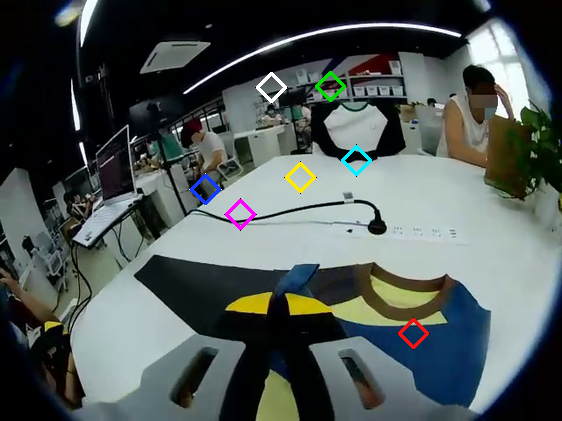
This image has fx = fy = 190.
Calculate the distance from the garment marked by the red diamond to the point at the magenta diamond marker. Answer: about 17.8 in
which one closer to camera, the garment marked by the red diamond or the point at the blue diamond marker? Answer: the garment marked by the red diamond
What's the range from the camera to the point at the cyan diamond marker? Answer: about 27.1 in
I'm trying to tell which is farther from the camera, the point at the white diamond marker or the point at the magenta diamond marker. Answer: the point at the white diamond marker
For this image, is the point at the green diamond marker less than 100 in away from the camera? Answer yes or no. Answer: no
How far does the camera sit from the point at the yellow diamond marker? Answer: about 24.9 in
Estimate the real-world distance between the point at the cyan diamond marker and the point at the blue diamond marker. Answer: about 70.1 in
